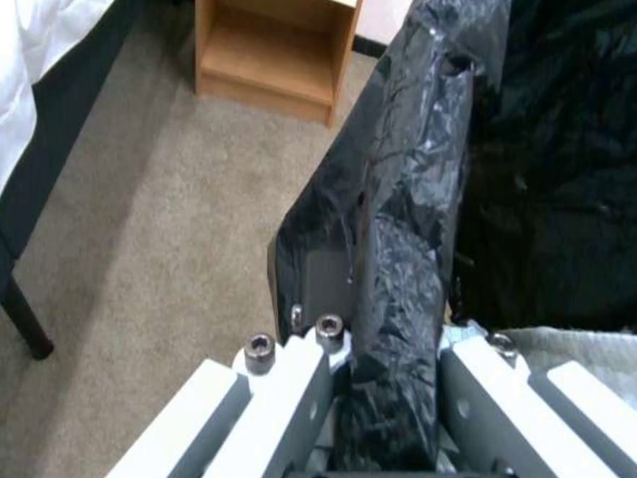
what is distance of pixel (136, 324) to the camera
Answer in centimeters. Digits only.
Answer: 62.8
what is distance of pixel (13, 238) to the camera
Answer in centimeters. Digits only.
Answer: 42.1
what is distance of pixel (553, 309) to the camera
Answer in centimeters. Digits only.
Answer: 20.5
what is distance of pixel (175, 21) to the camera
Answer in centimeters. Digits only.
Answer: 107.9
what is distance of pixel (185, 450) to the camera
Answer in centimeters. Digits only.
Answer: 6.7
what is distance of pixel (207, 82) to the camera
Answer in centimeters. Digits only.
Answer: 95.2
